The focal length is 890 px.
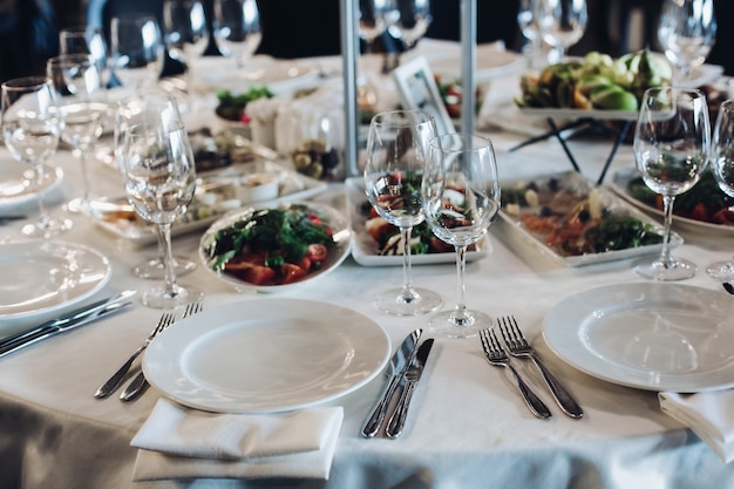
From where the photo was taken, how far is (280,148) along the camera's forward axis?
2.13 m

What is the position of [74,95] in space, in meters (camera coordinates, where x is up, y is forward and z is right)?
(0.32, 1.91, -0.62)

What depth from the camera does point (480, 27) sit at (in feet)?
16.2

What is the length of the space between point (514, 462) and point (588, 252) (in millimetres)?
603

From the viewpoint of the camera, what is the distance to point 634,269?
4.92 ft

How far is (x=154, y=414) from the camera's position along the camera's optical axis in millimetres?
1063

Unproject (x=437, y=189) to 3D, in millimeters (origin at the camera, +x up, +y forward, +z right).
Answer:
(75, 1218, 97)

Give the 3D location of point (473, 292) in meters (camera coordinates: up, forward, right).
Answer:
(-0.08, 1.44, 0.17)

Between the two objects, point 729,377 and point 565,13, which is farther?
point 565,13

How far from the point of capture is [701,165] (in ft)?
4.70

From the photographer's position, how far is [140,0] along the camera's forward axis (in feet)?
11.8

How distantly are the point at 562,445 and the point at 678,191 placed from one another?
0.62m

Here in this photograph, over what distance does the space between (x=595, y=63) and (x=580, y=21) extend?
723 mm

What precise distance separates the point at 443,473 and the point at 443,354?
25 cm

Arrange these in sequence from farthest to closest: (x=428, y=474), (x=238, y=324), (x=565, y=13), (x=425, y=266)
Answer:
(x=565, y=13) > (x=425, y=266) > (x=238, y=324) > (x=428, y=474)

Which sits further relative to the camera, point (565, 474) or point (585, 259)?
point (585, 259)

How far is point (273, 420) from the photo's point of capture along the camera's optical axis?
105cm

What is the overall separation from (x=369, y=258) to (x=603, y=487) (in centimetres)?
62

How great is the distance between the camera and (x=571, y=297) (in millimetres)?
1323

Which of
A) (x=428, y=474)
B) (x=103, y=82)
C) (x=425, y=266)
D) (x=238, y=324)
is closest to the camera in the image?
(x=428, y=474)

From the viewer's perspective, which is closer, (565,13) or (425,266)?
(425,266)

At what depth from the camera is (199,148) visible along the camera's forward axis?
210 centimetres

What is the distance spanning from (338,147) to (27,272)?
2.58ft
